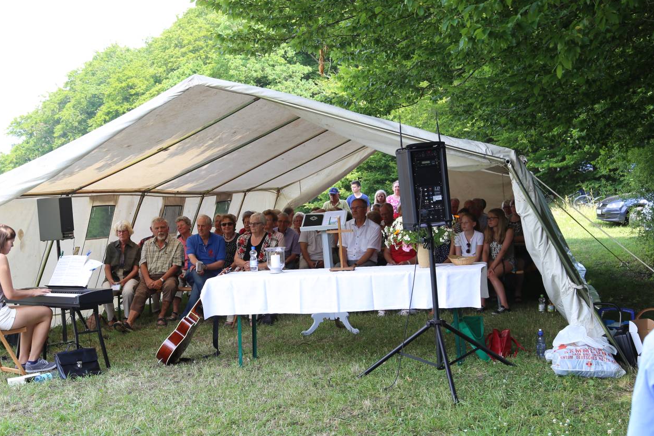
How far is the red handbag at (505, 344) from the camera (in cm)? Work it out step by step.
Edges: (488, 346), (523, 347)
Real size ~ 30.0 cm
Size in the image = sqrt((523 - 488)**2 + (347 - 346)**2) = 35 px
Focal length ~ 670 px
Distance from the camera = focal length * real size / size in the image = 670 * 30.0 / 35 = 574.3 cm
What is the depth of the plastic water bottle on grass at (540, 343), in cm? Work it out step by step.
Edges: (541, 328), (541, 358)
Real size ~ 24.6 cm
Size in the image = 358 - 328 = 30 px
Distance from the camera = focal length * real size / size in the image = 670 * 24.6 / 30 = 549.4 cm
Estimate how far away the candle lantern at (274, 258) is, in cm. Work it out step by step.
Edges: (275, 247), (275, 273)
Real size ~ 24.4 cm
Size in the image = 273 - 247 = 26 px
Distance from the camera = focal length * real size / size in the image = 670 * 24.4 / 26 = 628.8 cm
